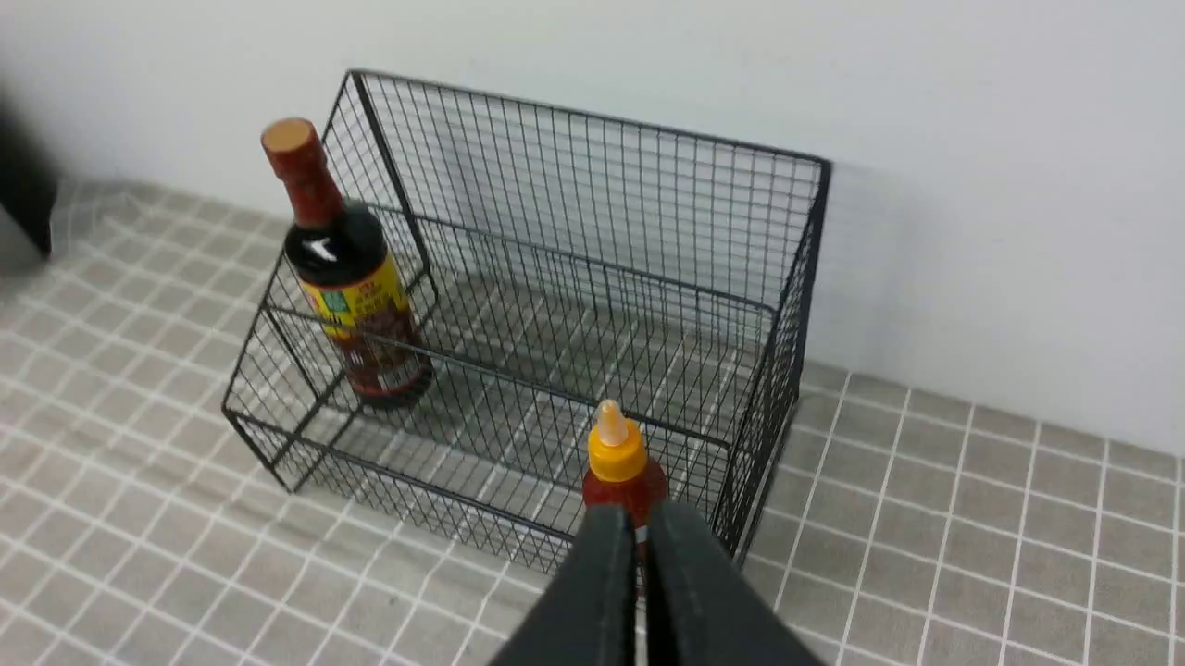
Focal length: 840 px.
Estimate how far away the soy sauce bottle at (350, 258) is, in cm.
57.2
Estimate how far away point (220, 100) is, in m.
0.788
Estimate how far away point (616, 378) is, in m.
0.743
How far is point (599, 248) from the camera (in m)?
0.742
